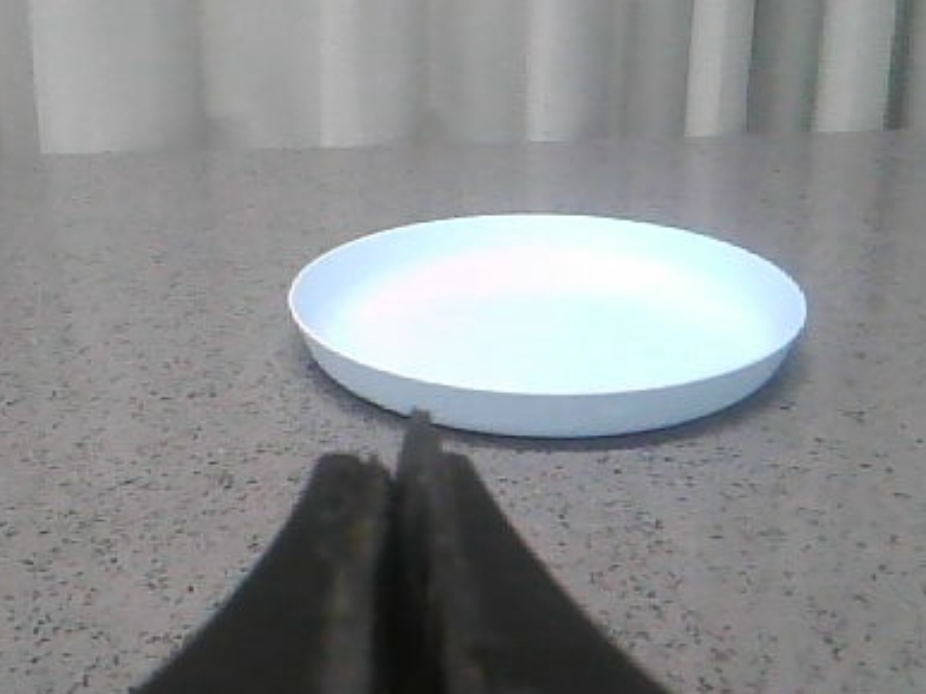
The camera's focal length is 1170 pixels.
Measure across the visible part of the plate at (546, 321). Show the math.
True size ≈ 17.5 cm
Opposite edges: (297, 326), (805, 326)
Size in the image = 805 − 297 = 508 px
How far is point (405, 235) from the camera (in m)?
0.50
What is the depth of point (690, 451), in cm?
35.3
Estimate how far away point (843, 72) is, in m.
0.76
